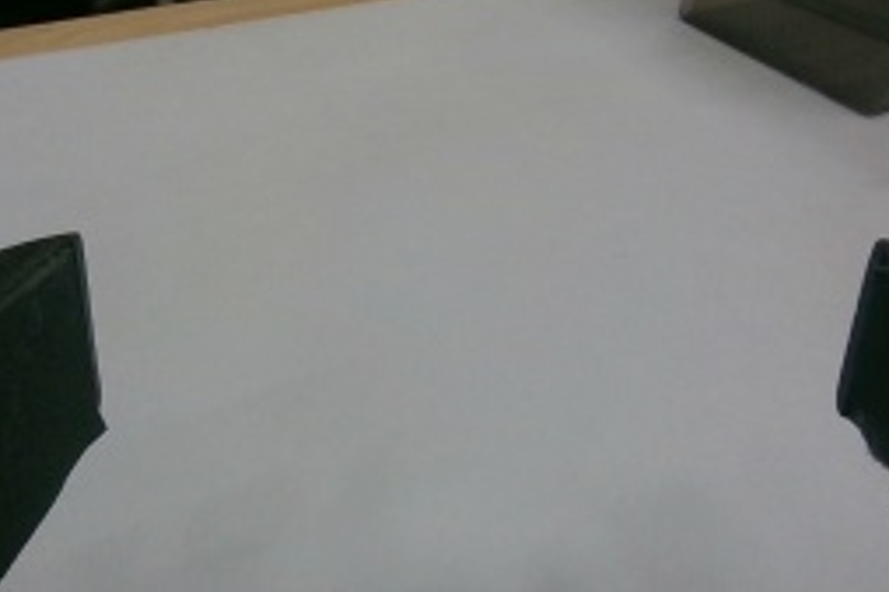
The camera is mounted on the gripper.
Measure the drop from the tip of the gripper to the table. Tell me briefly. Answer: The tips are 100 mm up.
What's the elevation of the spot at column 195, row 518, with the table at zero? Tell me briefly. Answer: It's 0 mm up.
